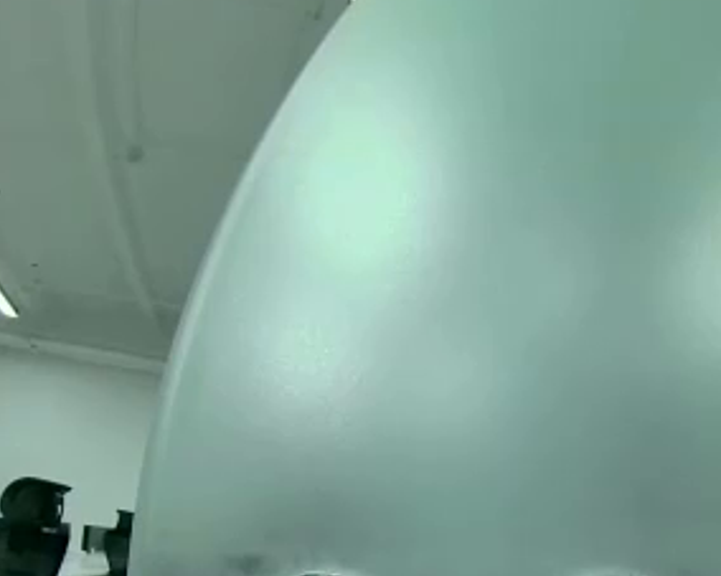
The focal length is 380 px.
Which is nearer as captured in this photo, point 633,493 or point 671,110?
point 633,493

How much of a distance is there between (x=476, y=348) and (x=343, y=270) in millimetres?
51

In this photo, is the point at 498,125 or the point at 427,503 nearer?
the point at 427,503

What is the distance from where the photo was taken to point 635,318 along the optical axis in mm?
96

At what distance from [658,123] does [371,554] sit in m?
0.189

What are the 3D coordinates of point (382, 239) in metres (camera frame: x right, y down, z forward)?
(0.007, -0.016, 0.132)

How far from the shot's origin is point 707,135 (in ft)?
0.395

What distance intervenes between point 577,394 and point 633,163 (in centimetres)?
9.3

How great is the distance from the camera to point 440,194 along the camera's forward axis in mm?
134

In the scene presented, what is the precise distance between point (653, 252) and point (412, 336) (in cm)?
8.4

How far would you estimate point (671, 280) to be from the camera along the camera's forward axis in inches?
3.88

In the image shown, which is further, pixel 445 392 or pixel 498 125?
pixel 498 125

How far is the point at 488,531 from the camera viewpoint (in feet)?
0.264

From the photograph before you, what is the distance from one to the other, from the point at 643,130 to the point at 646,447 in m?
0.124

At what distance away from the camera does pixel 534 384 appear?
96 mm

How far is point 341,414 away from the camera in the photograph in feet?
0.355

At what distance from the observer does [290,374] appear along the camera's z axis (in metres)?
0.119

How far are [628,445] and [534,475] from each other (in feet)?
0.094

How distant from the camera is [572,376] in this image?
0.308ft

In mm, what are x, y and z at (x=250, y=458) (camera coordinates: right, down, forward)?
(-36, 49, 110)

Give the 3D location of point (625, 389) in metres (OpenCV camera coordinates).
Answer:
(0.073, 0.025, 0.087)
